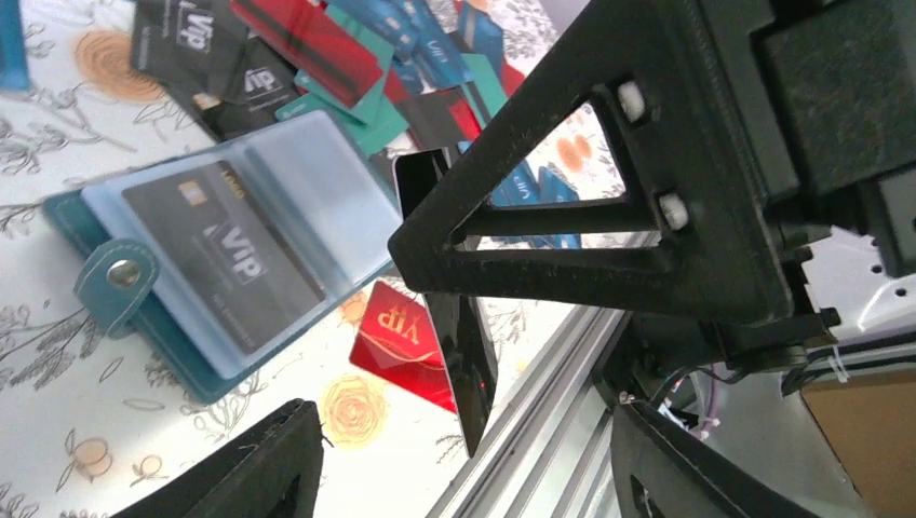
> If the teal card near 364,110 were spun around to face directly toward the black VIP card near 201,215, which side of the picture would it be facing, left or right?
left
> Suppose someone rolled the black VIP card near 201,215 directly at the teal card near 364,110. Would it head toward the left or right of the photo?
right
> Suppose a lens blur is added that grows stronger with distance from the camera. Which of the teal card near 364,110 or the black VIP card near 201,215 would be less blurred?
the black VIP card
